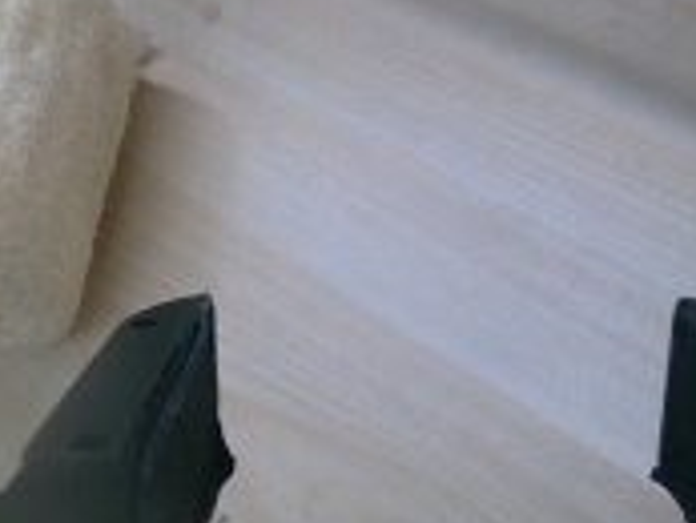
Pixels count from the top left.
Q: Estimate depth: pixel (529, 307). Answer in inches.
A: Approx. 6.5 inches.
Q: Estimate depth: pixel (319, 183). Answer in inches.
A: Approx. 7.6 inches.
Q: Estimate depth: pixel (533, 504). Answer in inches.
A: Approx. 6.0 inches.
